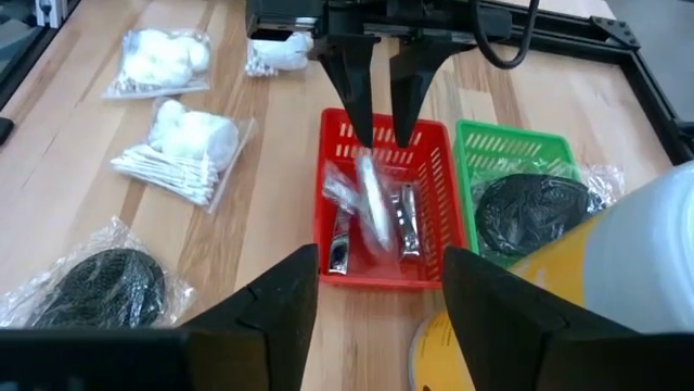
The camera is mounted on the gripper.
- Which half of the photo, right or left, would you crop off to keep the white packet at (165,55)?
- right
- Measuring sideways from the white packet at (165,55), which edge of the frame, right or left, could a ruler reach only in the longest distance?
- right
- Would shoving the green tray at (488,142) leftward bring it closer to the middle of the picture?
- yes
